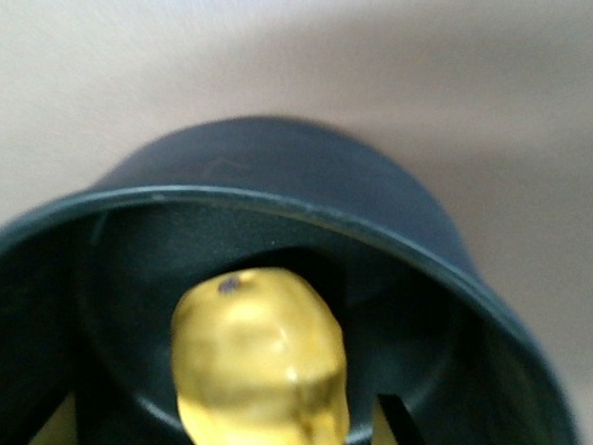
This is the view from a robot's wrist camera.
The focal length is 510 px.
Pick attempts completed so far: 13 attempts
Camera distance of the point at pixel (259, 377)? Give it in centimetres.
Looks like 15.3 cm.
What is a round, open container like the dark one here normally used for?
Holding things
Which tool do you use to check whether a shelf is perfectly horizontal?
A spirit level
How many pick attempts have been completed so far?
So far, 13 pick attempts have been completed.
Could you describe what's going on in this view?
A shiny yellow object with a small dark spot near its top sits inside a dark, round container. The container rests on a pale, plain surface, and parts of what look like gripper fingers show at the bottom edge. The picture is a bit blurry.
How far away from the viewer does pixel (22, 431) sit? Give it in centimetres.
It's roughly 12.1 cm from the lens.
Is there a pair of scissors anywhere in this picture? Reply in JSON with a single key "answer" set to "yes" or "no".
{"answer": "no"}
